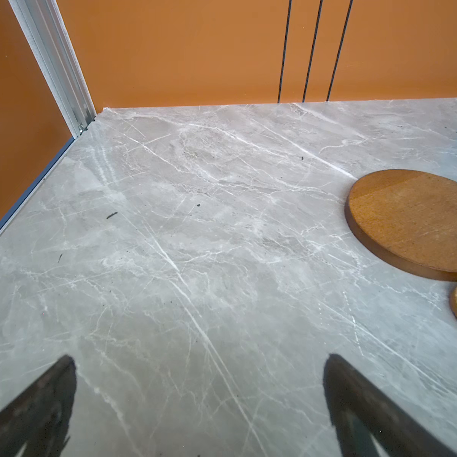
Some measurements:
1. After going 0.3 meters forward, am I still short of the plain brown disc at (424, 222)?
Nope.
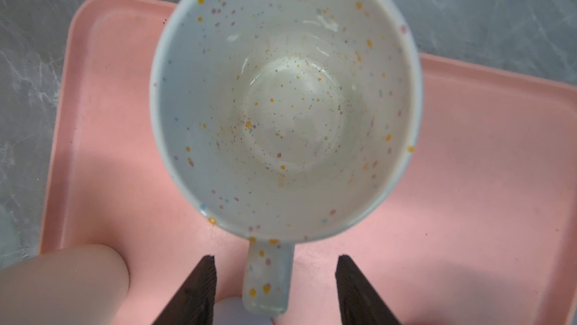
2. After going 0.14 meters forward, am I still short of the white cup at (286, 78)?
Nope.
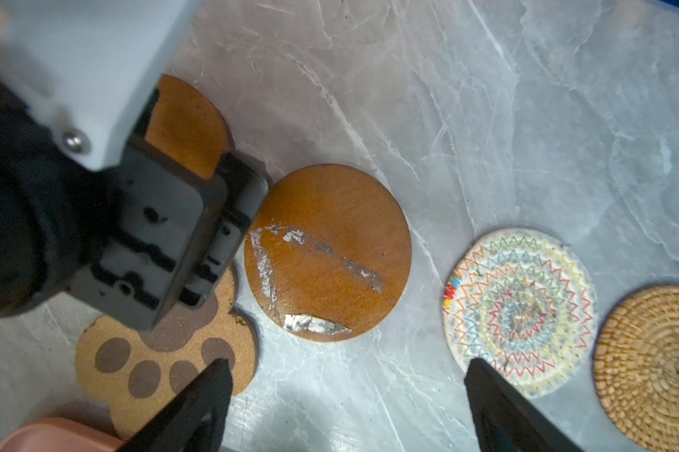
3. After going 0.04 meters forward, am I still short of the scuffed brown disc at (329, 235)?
Yep.
